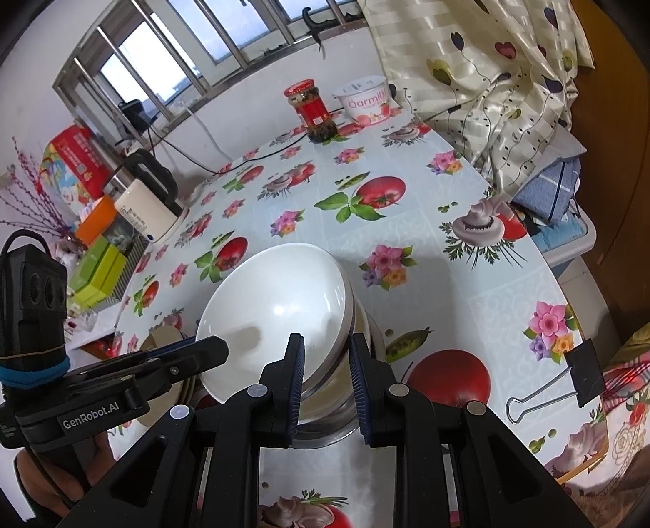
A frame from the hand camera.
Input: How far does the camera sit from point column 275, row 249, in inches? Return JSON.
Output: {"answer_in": 6.9}
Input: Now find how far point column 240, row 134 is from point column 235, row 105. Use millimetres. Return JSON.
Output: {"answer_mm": 95}
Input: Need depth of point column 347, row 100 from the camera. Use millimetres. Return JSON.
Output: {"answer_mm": 428}
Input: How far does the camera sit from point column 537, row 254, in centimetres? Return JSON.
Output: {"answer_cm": 18.0}
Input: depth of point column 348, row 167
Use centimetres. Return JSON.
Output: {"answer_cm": 39.6}
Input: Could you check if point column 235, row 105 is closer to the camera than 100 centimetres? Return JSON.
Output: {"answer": true}
